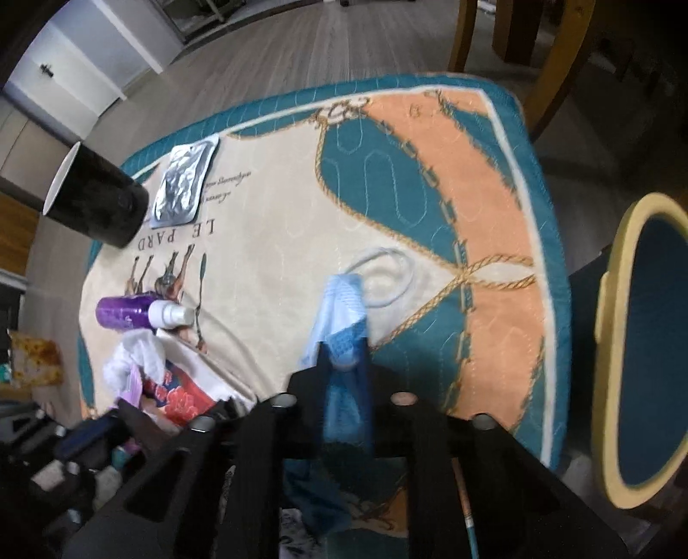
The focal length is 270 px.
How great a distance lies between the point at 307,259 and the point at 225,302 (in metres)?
0.07

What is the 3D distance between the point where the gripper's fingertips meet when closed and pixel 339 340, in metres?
0.01

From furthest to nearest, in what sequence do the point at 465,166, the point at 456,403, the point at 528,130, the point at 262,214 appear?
the point at 528,130
the point at 262,214
the point at 465,166
the point at 456,403

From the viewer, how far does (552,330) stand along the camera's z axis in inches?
4.74

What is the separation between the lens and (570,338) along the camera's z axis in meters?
0.12

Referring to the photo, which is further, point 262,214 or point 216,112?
point 216,112

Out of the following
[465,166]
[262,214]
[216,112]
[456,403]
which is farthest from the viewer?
[216,112]

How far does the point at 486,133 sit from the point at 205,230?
0.775 ft

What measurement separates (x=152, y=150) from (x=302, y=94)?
209 mm

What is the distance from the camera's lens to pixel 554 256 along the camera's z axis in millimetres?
129

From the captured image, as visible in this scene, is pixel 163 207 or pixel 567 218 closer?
pixel 163 207

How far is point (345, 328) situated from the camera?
12.2 centimetres

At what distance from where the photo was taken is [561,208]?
353 mm

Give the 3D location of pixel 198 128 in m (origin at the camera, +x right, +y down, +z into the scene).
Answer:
(-0.165, -0.175, 0.227)

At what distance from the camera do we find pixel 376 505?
11.8cm

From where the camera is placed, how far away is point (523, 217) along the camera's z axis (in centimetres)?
13.9

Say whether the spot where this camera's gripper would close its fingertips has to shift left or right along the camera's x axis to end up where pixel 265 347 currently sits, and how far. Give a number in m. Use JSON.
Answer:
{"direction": "left", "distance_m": 0.052}

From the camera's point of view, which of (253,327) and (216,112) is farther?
(216,112)

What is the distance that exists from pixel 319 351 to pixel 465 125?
0.616 ft

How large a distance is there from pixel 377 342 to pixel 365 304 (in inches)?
0.92

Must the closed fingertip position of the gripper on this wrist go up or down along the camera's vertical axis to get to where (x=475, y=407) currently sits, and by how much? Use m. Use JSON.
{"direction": "down", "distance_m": 0.033}

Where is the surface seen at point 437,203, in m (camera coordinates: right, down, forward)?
(0.059, -0.051, 0.156)

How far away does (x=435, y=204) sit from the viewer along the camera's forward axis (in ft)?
0.51

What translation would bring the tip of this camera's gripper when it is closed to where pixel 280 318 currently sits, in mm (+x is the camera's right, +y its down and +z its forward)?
(-42, -15, 34)

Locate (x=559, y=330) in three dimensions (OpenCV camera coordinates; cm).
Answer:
(12.8, 2.8, 11.9)

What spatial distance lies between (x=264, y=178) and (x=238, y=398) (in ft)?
0.53

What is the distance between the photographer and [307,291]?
16.4 centimetres
